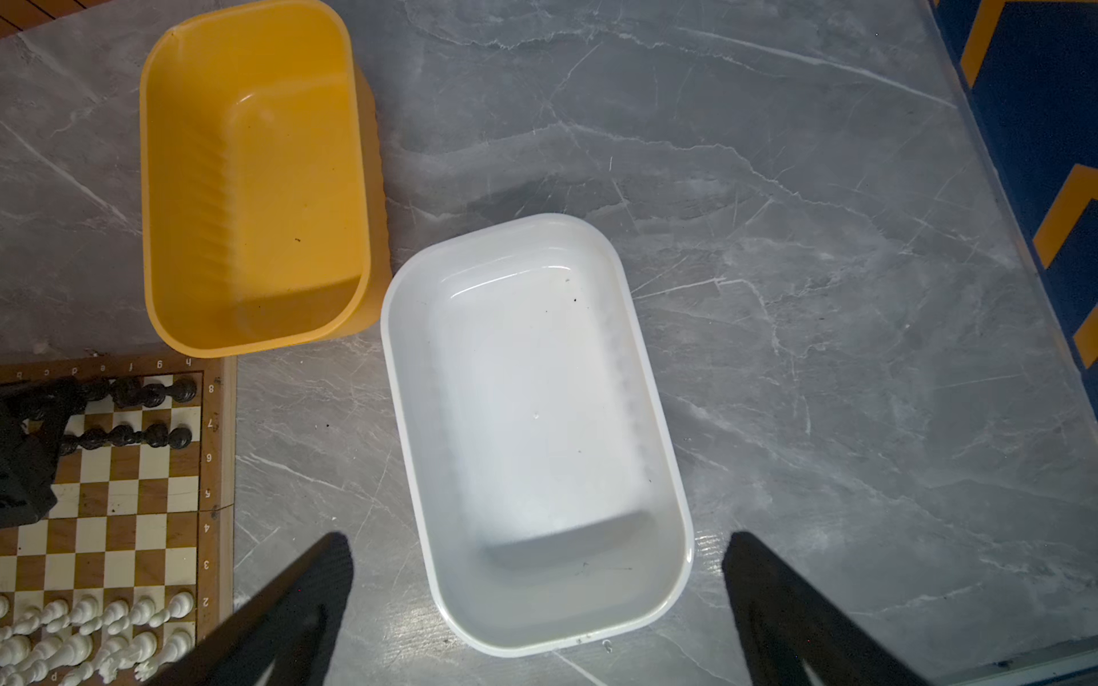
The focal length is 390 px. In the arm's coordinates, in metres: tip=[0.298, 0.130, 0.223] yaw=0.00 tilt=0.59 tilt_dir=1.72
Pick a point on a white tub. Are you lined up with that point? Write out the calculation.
White tub: at (535, 386)
Where the gripper would land: (558, 432)
Gap right in the image ≈ -0.017 m
Gap up in the image ≈ 0.034 m
Image right, in the arm's axes = (cos(yaw), sin(yaw)) = (cos(0.00), sin(0.00)) = (1.000, 0.000)
Image up, in the arm's axes = (-sin(yaw), cos(yaw)) = (0.000, 1.000)
Move = gap right · image right + gap up · image up = -0.017 · (1.000, 0.000) + 0.034 · (0.000, 1.000) = (-0.017, 0.034) m
Target = tip + move = (0.298, 0.130) + (-0.017, 0.034) = (0.281, 0.164) m
Length of the move = √((-0.017)² + 0.034²) = 0.038 m
Lined up (within 0.02 m)? 0.038 ≥ 0.02, so no
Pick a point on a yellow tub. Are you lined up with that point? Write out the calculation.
Yellow tub: at (249, 178)
Where the gripper would land: (558, 432)
Gap right in the image ≈ -0.272 m
Gap up in the image ≈ 0.207 m
Image right, in the arm's axes = (cos(yaw), sin(yaw)) = (cos(0.00), sin(0.00)) = (1.000, 0.000)
Image up, in the arm's axes = (-sin(yaw), cos(yaw)) = (0.000, 1.000)
Move = gap right · image right + gap up · image up = -0.272 · (1.000, 0.000) + 0.207 · (0.000, 1.000) = (-0.272, 0.207) m
Target = tip + move = (0.298, 0.130) + (-0.272, 0.207) = (0.026, 0.337) m
Length of the move = √((-0.272)² + 0.207²) = 0.342 m
Lined up (within 0.02 m)? 0.342 ≥ 0.02, so no
